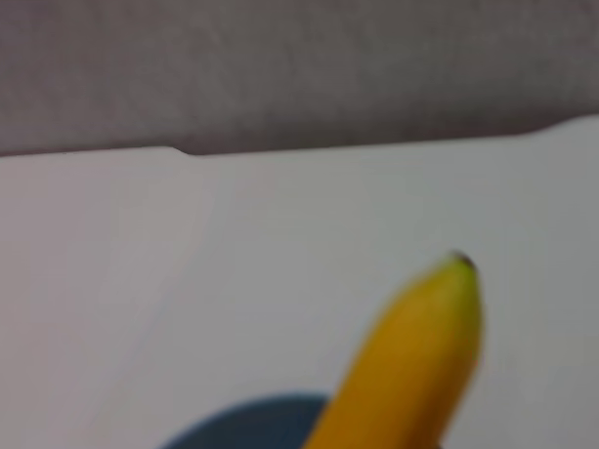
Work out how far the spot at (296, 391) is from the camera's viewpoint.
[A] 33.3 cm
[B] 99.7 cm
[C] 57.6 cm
[A] 33.3 cm
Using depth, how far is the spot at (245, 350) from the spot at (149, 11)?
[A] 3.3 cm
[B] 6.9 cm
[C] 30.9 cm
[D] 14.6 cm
[C] 30.9 cm
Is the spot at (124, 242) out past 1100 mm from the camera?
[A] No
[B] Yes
[A] No
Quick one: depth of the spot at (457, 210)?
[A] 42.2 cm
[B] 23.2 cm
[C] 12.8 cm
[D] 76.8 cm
[A] 42.2 cm
